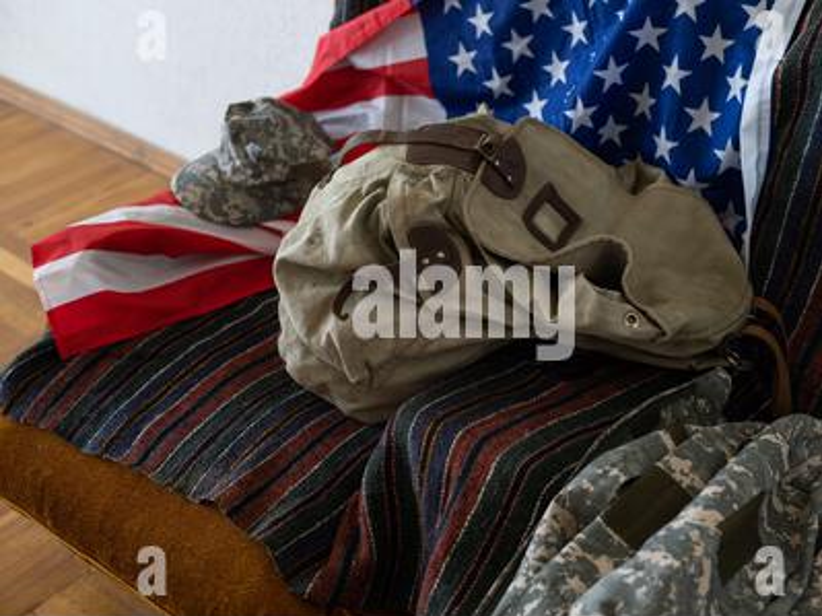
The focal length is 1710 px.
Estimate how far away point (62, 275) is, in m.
1.836
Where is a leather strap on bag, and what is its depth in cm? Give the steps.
Position in the image: (454, 153)
Edge pixels: (355, 134), (526, 167)
Size in pixels = √((526 − 355)² + (167 − 134)²) = 174 px
True size ≈ 17.2 cm
Distance = focal length × true size ÷ size in pixels = 1710 × 17.2 ÷ 174 = 169.0 cm
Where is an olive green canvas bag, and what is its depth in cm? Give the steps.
Position in the image: (505, 223)
Edge pixels: (279, 260), (736, 252)
Size in pixels = √((736 − 279)² + (260 − 252)²) = 457 px
True size ≈ 44.9 cm
Distance = focal length × true size ÷ size in pixels = 1710 × 44.9 ÷ 457 = 168.0 cm
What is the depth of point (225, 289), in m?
1.890
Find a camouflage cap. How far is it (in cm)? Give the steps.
Position in the image: (256, 165)
Edge pixels: (184, 207), (320, 128)
Size in pixels = √((320 − 184)² + (207 − 128)²) = 157 px
True size ≈ 17.5 cm
Distance = focal length × true size ÷ size in pixels = 1710 × 17.5 ÷ 157 = 190.6 cm
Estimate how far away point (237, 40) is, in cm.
241.6
